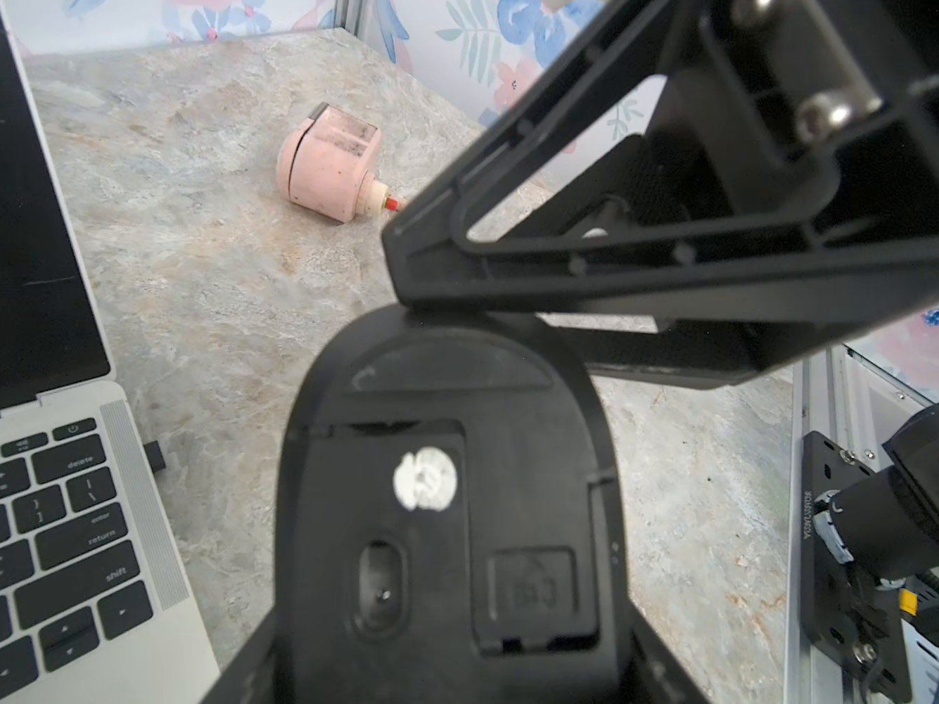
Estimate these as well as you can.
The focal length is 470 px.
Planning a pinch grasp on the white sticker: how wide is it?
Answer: 0.4 inches
